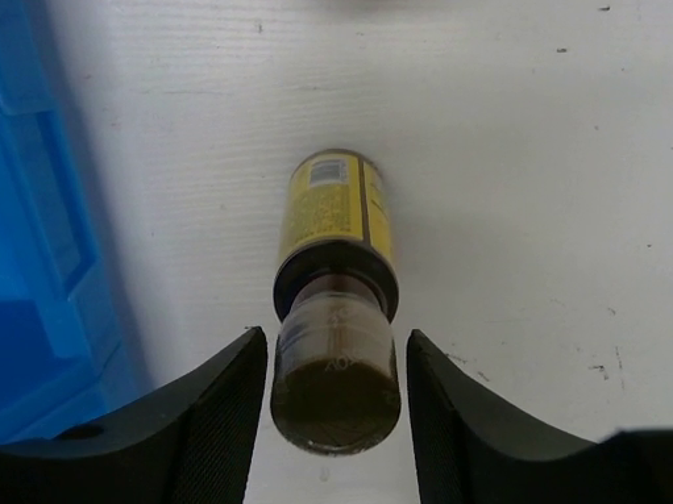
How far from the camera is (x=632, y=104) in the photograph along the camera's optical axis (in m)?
0.229

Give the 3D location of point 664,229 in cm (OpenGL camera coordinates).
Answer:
(16.6, 1.1, -25.3)

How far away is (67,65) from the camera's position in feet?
0.736

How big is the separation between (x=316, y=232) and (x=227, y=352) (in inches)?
1.83

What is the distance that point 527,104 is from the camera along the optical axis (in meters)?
0.230

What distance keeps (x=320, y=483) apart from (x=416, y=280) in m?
0.156

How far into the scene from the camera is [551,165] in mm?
240

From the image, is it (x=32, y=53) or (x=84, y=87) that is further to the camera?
(x=84, y=87)

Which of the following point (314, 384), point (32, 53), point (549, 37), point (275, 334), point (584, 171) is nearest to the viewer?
point (314, 384)

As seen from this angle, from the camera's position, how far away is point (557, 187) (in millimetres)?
245

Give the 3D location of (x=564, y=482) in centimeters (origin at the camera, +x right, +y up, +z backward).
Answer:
(2.0, -2.0, -4.2)

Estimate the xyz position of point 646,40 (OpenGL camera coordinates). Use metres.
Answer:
(0.132, 0.090, -0.218)

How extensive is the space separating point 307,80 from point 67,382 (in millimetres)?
160

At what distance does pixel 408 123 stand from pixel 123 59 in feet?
0.408

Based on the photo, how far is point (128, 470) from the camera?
0.061 m

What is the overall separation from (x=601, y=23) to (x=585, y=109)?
0.035m

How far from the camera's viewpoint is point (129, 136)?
236 millimetres

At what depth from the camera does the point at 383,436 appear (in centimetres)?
10.8

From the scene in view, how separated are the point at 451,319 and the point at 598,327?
83mm

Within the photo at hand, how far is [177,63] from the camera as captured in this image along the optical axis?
0.224 m

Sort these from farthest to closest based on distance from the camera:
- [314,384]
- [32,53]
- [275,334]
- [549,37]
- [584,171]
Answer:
[275,334], [584,171], [549,37], [32,53], [314,384]

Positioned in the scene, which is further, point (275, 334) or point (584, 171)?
point (275, 334)
